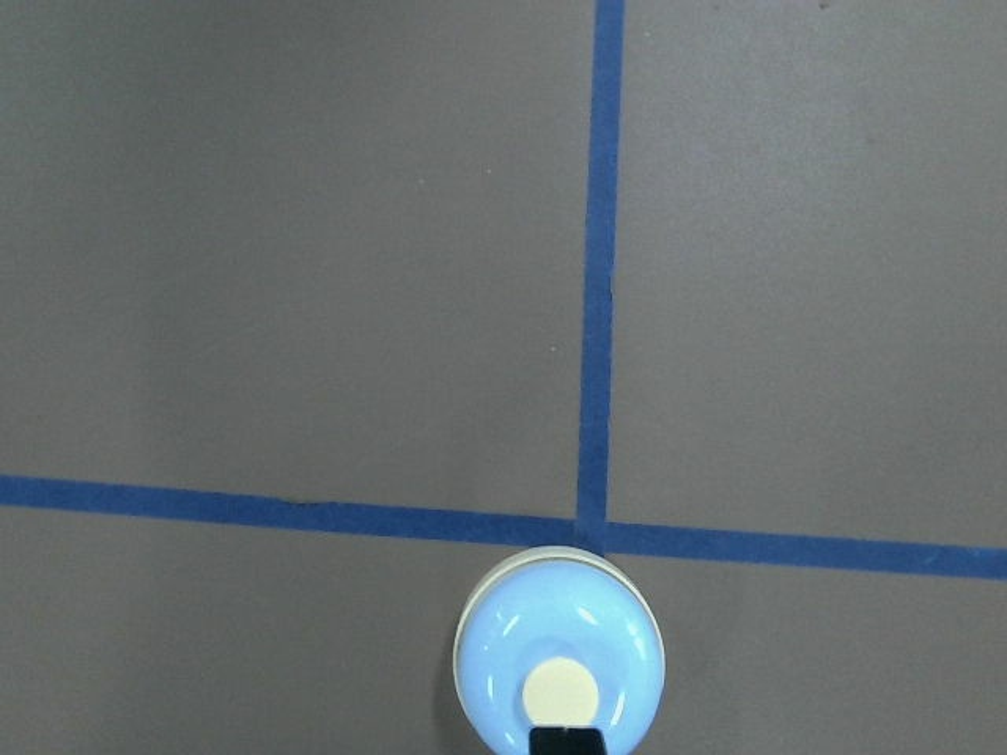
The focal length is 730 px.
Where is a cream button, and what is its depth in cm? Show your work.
Pixel: (557, 689)
Edge pixels: (523, 692), (598, 692)
Apparent span = 598 - 523 = 75 px
True span ~ 1.9 cm
Distance from the camera = focal length * true span / apparent span = 730 * 1.9 / 75 = 18.5 cm
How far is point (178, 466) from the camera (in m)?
0.24
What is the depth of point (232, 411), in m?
0.24
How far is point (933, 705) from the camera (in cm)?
22.7
